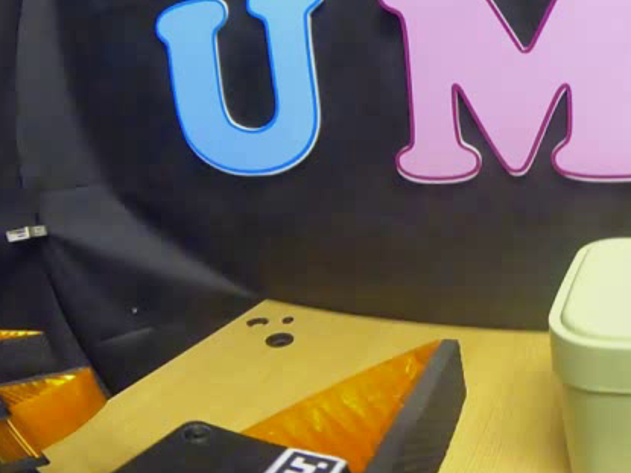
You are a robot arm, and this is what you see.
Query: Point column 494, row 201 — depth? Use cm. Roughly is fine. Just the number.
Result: 59
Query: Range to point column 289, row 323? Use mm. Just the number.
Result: 949
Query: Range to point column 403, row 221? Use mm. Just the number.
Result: 686
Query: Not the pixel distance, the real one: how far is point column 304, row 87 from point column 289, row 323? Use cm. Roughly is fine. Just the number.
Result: 51
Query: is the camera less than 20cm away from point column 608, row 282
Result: no
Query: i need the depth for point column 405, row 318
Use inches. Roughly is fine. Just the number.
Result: 33
